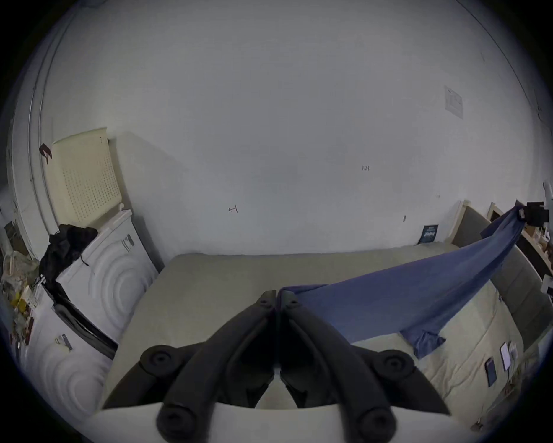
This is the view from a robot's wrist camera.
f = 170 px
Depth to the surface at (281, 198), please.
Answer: It's roughly 0.779 m from the lens.
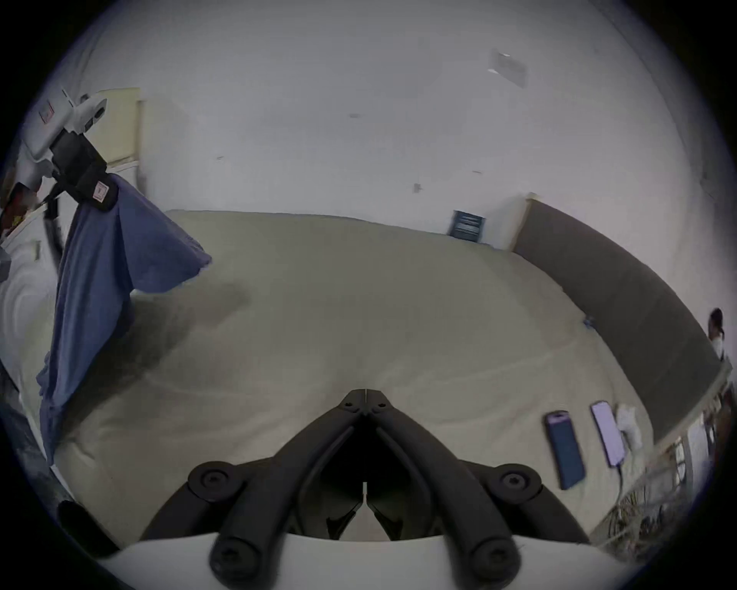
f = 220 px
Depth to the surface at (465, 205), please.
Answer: It's roughly 0.955 m from the lens.
